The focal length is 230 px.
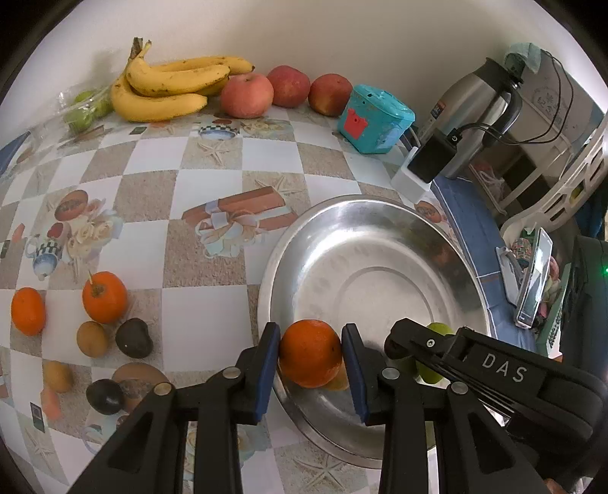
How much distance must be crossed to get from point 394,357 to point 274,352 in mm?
99

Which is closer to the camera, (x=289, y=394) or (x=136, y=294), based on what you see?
(x=289, y=394)

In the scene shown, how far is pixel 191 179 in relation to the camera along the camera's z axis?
7.56 inches

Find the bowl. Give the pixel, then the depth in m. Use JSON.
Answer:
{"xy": [380, 243], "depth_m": 0.224}

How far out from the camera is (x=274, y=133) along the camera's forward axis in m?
0.258

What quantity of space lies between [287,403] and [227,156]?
23.1 cm

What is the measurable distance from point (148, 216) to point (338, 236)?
171 millimetres

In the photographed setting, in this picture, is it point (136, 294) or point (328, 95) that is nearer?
point (136, 294)

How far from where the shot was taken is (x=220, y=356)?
0.143 meters

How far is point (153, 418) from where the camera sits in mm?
48

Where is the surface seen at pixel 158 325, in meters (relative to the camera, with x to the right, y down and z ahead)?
(-0.106, 0.041, 0.137)

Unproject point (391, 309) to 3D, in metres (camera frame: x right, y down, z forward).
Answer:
(0.076, 0.038, 0.200)

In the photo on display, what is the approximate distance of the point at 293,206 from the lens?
214mm

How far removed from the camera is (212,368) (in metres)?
0.137

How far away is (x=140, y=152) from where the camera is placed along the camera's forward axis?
18.7cm

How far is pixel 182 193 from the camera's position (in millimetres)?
183

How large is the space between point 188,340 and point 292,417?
8.6 centimetres

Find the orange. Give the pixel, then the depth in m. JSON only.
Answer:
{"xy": [311, 353], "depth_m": 0.106}

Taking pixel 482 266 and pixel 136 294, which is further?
pixel 482 266
